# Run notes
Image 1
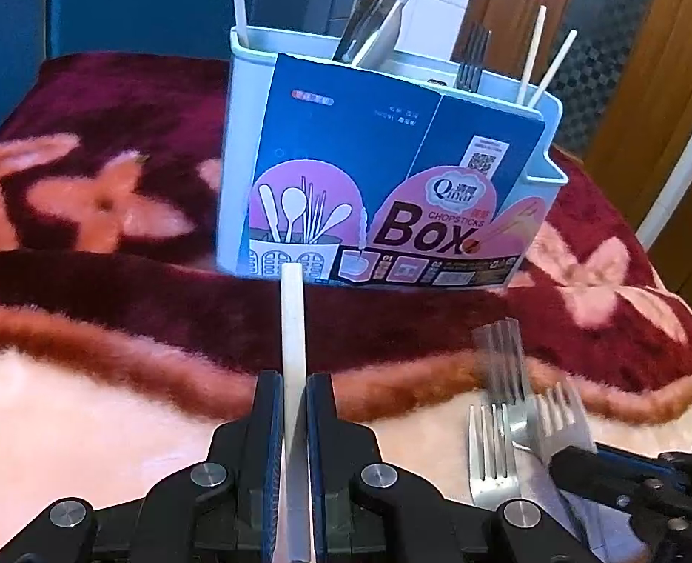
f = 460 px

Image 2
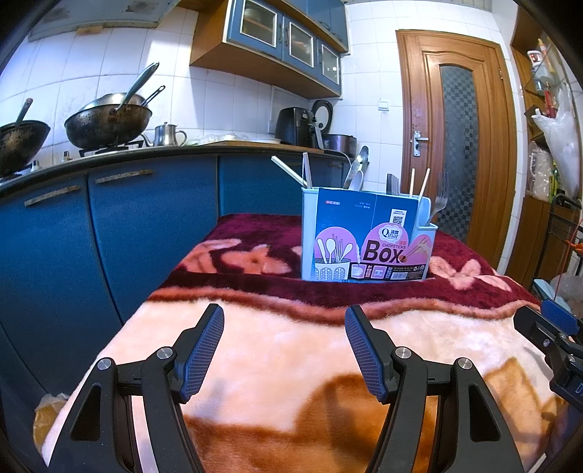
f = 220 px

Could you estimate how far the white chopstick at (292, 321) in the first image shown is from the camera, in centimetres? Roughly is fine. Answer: 13
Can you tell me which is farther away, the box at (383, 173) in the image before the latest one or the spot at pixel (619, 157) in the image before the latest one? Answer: spot at pixel (619, 157) in the image before the latest one
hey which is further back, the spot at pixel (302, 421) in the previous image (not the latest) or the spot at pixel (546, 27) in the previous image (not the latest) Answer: spot at pixel (546, 27) in the previous image (not the latest)
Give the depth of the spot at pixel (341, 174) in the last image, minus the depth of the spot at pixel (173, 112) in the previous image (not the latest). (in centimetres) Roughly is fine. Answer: 92
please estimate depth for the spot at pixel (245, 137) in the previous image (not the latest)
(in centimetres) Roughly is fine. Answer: 18
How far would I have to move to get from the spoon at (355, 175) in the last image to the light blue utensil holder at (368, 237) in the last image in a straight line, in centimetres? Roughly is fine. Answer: 9
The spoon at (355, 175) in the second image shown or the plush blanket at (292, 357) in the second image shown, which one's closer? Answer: plush blanket
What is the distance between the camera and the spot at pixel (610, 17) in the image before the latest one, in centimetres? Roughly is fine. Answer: 108
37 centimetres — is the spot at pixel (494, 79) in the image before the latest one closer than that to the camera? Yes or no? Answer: Yes.
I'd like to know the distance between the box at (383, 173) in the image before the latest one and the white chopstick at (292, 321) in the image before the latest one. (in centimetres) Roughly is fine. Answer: 9
